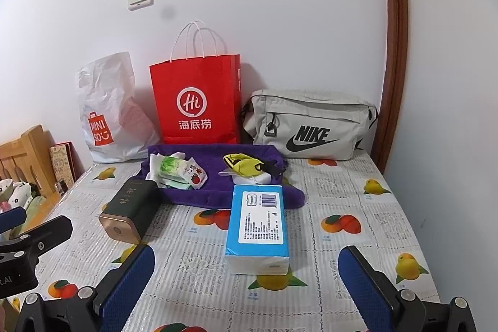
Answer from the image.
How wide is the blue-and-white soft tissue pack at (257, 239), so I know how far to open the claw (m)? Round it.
Approximately 0.09 m

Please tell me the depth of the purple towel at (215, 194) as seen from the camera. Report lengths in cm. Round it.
Approximately 43 cm

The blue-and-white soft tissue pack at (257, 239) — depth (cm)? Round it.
Approximately 31 cm

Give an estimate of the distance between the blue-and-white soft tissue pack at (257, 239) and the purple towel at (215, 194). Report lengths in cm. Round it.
Approximately 16 cm

